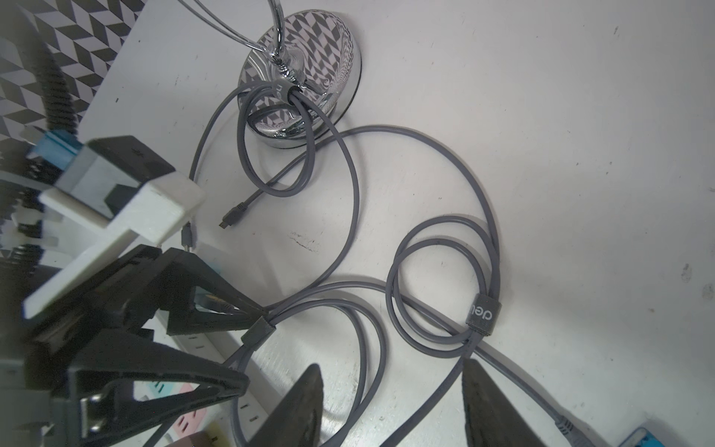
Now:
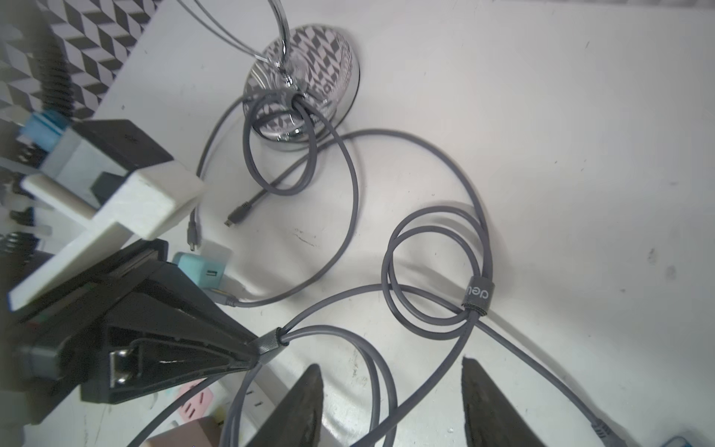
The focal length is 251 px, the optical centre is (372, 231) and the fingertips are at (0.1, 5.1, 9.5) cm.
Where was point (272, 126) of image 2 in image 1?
[269, 121]
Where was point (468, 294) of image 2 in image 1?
[471, 313]
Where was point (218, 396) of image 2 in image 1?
[211, 411]
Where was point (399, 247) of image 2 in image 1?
[405, 260]
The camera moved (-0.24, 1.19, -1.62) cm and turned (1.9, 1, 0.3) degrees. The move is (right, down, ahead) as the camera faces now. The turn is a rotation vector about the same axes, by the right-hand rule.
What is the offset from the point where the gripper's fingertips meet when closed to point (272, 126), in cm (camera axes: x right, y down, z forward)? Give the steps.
In image 1: (269, 121)
Lens distortion: small
Corrected for the turn = (269, 121) rotated by (-1.9, -1, -0.3) degrees = (265, 131)
Parallax in x = 265 − 272 = -7 px, too small to triangulate
Depth by eye ≈ 27.6 cm
Right of the camera ≈ -11.1 cm
Down from the camera ≈ -10.9 cm
Offset = (right, down, depth) − fingertips = (-11.1, -10.9, 27.6) − (0.1, 5.1, 9.5) = (-11.2, -16.0, 18.1) cm
Between the fingers? no
